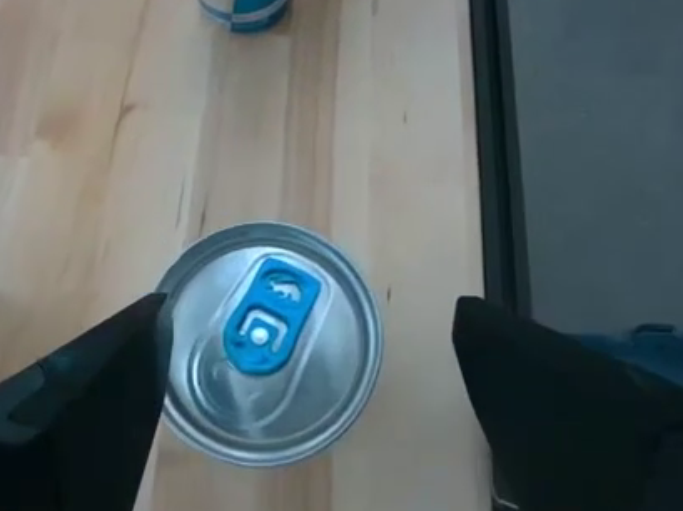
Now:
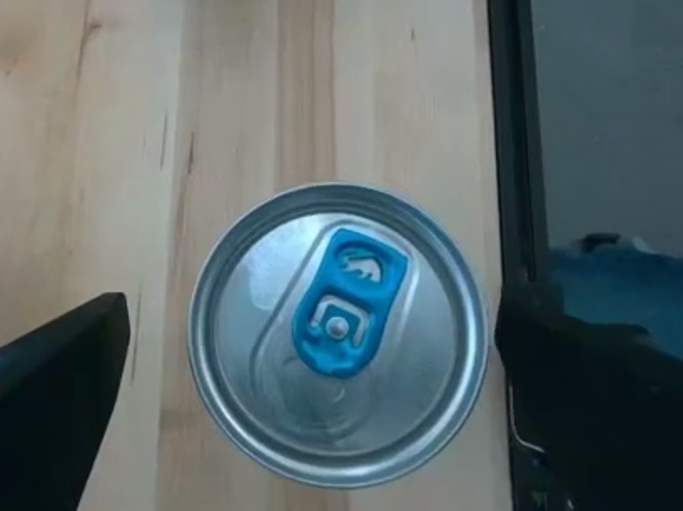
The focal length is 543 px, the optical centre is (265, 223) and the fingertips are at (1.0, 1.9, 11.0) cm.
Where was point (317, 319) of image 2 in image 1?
[244, 328]
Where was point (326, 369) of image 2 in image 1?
[248, 369]
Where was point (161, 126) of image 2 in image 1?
[178, 191]
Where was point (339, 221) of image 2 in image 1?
[270, 252]
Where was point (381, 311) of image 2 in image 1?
[296, 324]
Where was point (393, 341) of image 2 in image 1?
[305, 349]
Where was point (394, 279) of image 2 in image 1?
[309, 299]
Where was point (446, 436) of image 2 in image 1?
[343, 427]
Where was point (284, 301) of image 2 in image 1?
[219, 313]
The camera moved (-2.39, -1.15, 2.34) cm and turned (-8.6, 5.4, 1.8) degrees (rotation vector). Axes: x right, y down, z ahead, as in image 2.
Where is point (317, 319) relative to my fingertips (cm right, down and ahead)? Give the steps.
Same point in image 1: (244, 328)
Lens distortion: small
Corrected for the turn = (244, 328) rotated by (8.6, -5.4, -1.8) degrees = (195, 247)
Disparity in x = 195 - 317 = -122 px
Pixels from centre = 195 - 265 = -70 px
Depth = (focal length · move right - pixels from centre · move ahead) / disparity = (543 · (-2.39) - (-70) · 2.34) / (-122) = (-1297.77 - (-163.8)) / (-122) = -1133.97 / (-122) = 9.3 cm
Right of the camera = (x - centre x) · depth / focal length = (317 - 265) · 9.3 / 543 = 0.9 cm
Down from the camera = (y - centre y) · depth / focal length = (319 - 223) · 9.3 / 543 = 1.6 cm
Offset = (right, down, depth) - fingertips = (0.9, 1.6, 9.3) - (1.0, 1.9, 11.0) = (-0.1, -0.3, -1.7) cm
If I closed now, would that point be between the fingertips? yes
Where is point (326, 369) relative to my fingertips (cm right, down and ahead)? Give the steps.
Same point in image 1: (248, 369)
Lens distortion: small
Corrected for the turn = (248, 369) rotated by (8.6, -5.4, -1.8) degrees = (201, 286)
Disparity in x = 201 - 326 = -125 px
Pixels from centre = 201 - 265 = -64 px
Depth = (focal length · move right - pixels from centre · move ahead) / disparity = (543 · (-2.39) - (-64) · 2.34) / (-125) = (-1297.77 - (-149.76)) / (-125) = -1148.01 / (-125) = 9.2 cm
Right of the camera = (x - centre x) · depth / focal length = (326 - 265) · 9.2 / 543 = 1.0 cm
Down from the camera = (y - centre y) · depth / focal length = (369 - 223) · 9.2 / 543 = 2.5 cm
Offset = (right, down, depth) - fingertips = (1.0, 2.5, 9.2) - (1.0, 1.9, 11.0) = (0.0, 0.6, -1.8) cm
If I closed now, would that point be between the fingertips? yes
